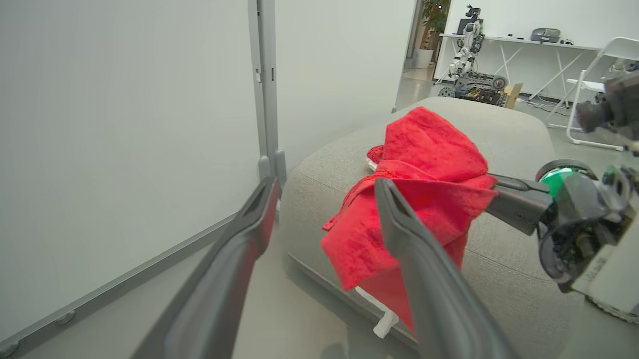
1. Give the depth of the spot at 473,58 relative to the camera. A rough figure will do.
233 centimeters
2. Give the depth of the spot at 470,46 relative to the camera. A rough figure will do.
229 centimeters
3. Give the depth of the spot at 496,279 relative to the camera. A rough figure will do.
31 centimeters
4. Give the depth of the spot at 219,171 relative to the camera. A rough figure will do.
66 centimeters
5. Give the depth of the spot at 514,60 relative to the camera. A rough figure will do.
288 centimeters
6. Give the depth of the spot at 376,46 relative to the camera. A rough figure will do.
104 centimeters
